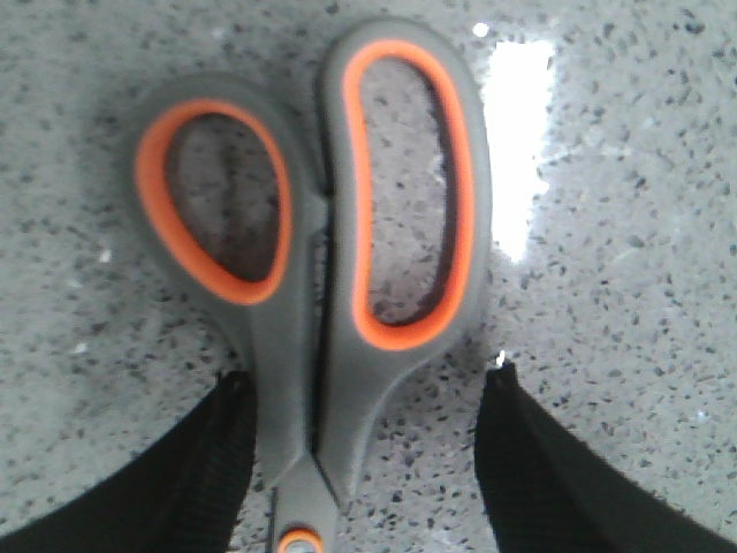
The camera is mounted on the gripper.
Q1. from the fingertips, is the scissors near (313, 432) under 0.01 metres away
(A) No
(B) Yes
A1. A

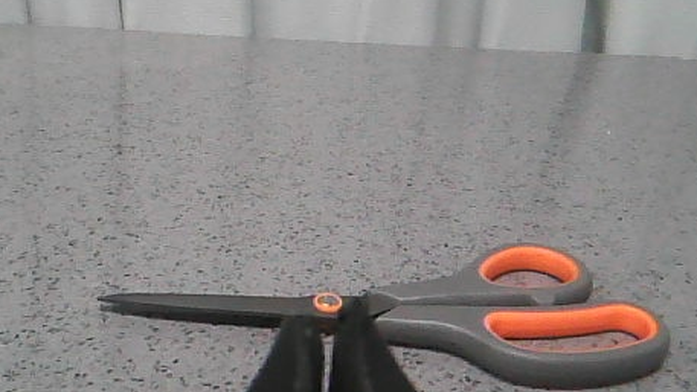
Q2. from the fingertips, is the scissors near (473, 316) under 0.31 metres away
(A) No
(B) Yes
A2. B

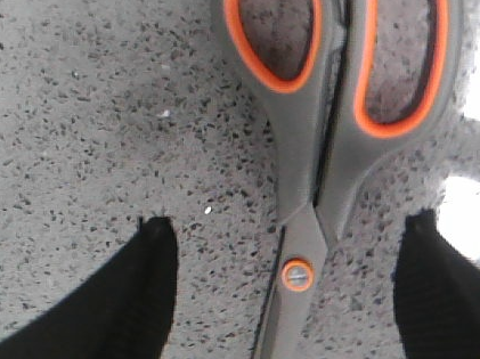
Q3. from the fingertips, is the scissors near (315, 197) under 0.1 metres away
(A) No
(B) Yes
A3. B

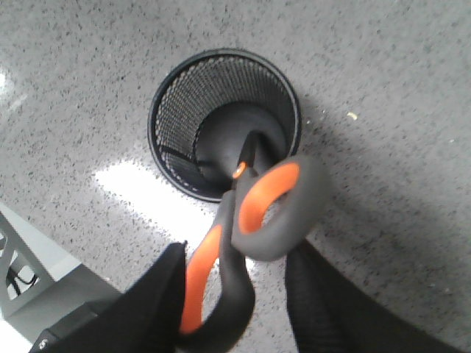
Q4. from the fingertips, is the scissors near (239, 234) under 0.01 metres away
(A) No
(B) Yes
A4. A

